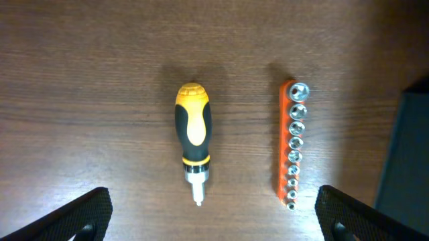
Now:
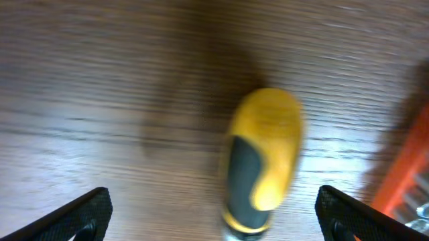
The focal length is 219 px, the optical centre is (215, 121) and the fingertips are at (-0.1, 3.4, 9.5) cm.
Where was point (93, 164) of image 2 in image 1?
[106, 140]
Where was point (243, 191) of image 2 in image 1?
[185, 134]
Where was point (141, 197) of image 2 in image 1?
[137, 162]
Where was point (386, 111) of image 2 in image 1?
[261, 93]
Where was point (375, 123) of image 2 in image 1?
[258, 100]
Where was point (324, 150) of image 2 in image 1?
[237, 120]
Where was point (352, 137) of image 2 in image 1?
[250, 110]
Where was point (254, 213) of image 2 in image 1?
[194, 149]
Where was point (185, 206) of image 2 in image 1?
[163, 166]
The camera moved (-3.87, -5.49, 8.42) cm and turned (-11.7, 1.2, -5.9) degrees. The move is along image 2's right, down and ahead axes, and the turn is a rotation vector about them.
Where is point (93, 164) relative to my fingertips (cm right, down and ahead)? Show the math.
In image 1: (106, 140)
Lens distortion: small
Corrected for the turn = (106, 140) rotated by (11.7, -1.2, 5.9) degrees = (100, 83)
Shift in y = 83 - 164 = -81 px
Pixels from centre = 83 - 121 = -38 px
Depth = (focal length × move down - pixels from centre × move ahead) / shift = (219 × (-5.49) - (-38) × 8.42) / (-81) = (-1202.31 - (-319.96)) / (-81) = -882.35 / (-81) = 10.9 cm
Right of the camera = (x - centre x) × depth / focal length = (93 - 215) × 10.9 / 219 = -6.1 cm
Down from the camera = (y - centre y) × depth / focal length = (164 - 121) × 10.9 / 219 = 2.1 cm
From the fingertips = (right, down, depth) - fingertips = (-6.1, 2.1, 10.9) - (-0.1, 3.4, 9.5) = (-6.0, -1.3, 1.4) cm
If I closed now, would that point be between the fingertips? no
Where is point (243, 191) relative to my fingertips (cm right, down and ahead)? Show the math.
In image 1: (185, 134)
Lens distortion: small
Corrected for the turn = (185, 134) rotated by (11.7, -1.2, 5.9) degrees = (181, 86)
Shift in y = 86 - 191 = -105 px
Pixels from centre = 86 - 121 = -35 px
Depth = (focal length × move down - pixels from centre × move ahead) / shift = (219 × (-5.49) - (-35) × 8.42) / (-105) = (-1202.31 - (-294.7)) / (-105) = -907.61 / (-105) = 8.6 cm
Right of the camera = (x - centre x) × depth / focal length = (243 - 215) × 8.6 / 219 = 1.1 cm
Down from the camera = (y - centre y) × depth / focal length = (191 - 121) × 8.6 / 219 = 2.7 cm
From the fingertips = (right, down, depth) - fingertips = (1.1, 2.7, 8.6) - (-0.1, 3.4, 9.5) = (1.2, -0.7, -0.9) cm
If I closed now, would that point be between the fingertips? yes
